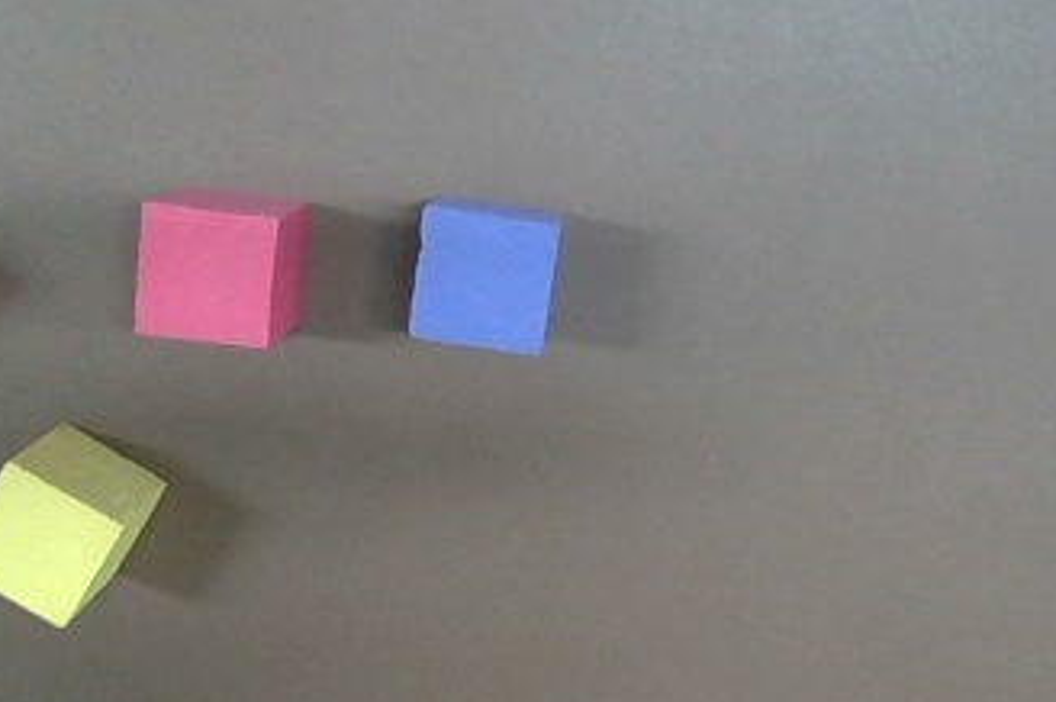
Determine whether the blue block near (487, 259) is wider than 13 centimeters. no
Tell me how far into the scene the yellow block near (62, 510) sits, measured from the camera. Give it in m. approx. 0.555 meters
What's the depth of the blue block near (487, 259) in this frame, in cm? approx. 54.3 centimeters
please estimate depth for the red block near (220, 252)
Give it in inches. approx. 21.1 inches
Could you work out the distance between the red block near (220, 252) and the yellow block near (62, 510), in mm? approx. 140 millimeters
